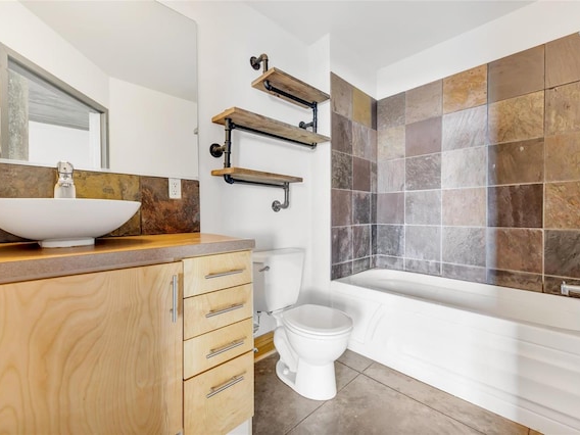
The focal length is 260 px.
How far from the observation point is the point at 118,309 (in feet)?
2.60

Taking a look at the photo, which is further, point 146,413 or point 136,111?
point 136,111

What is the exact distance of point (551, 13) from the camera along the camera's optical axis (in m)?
1.66

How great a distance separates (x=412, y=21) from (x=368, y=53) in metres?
0.44

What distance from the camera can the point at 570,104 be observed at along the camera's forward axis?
1602 mm

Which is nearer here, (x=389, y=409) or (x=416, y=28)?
(x=389, y=409)

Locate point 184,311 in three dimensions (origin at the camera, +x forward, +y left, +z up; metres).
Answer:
(0.93, 0.37, -0.33)

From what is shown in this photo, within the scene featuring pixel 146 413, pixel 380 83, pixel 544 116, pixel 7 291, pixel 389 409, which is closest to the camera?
pixel 7 291

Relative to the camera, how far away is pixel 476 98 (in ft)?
6.53

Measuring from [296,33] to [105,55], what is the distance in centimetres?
137

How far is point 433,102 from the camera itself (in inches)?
87.1

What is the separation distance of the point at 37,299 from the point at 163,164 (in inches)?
35.4

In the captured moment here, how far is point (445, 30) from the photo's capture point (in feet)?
6.55

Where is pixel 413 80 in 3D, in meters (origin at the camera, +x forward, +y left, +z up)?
(2.33, -1.12, 1.24)

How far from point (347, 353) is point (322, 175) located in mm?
1373

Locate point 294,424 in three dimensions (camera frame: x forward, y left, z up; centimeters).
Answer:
(129, -3, -101)

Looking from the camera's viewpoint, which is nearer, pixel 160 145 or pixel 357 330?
pixel 160 145

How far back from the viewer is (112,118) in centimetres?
129

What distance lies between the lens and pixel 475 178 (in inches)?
78.4

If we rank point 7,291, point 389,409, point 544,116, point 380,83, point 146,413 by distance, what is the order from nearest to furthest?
1. point 7,291
2. point 146,413
3. point 389,409
4. point 544,116
5. point 380,83

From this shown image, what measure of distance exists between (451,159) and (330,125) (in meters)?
1.04

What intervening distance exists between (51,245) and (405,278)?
2362 mm

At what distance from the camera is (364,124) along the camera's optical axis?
7.92ft
